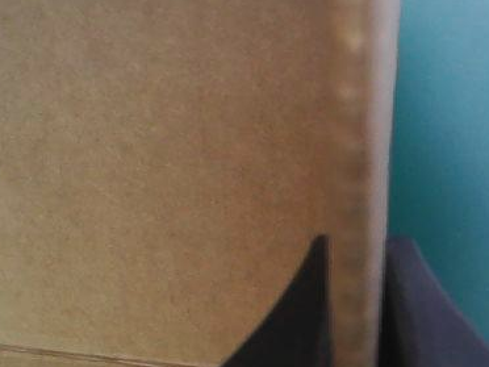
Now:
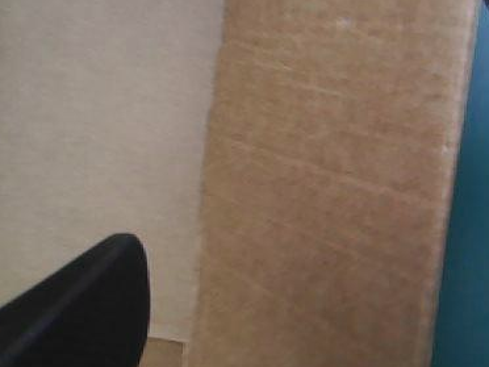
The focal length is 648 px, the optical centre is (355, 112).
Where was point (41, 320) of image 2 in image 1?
on the gripper
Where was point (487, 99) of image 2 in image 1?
out of view
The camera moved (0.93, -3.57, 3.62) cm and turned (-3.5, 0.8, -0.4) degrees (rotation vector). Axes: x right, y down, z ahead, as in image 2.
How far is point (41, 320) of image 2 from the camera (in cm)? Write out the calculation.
Same point in image 1: it moves with the camera, so can't triangulate
Depth by eye ≈ 8.7 cm
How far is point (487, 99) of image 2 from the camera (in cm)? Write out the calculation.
Same point in image 1: out of view, so can't triangulate
Depth by eye ≈ 25.5 cm
